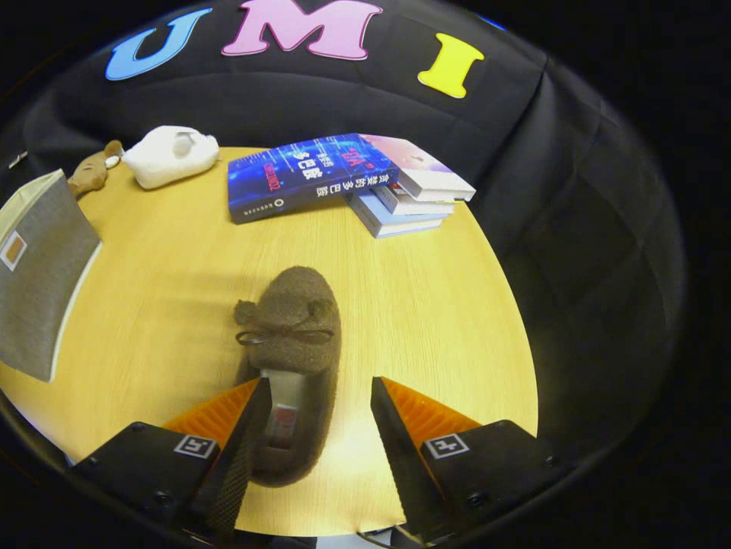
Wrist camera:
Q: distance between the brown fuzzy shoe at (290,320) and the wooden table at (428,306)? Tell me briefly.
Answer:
approx 20.3 cm
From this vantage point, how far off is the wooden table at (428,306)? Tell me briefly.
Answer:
That's 33.5 cm.
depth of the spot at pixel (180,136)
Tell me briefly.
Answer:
Approximately 27.2 cm.
